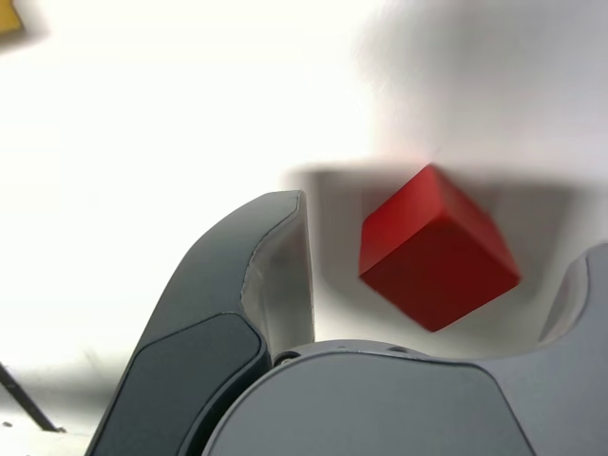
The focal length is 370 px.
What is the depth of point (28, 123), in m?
0.17
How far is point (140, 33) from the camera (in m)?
0.14
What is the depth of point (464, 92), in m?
0.13
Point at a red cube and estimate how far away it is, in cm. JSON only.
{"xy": [436, 249], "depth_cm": 12.5}
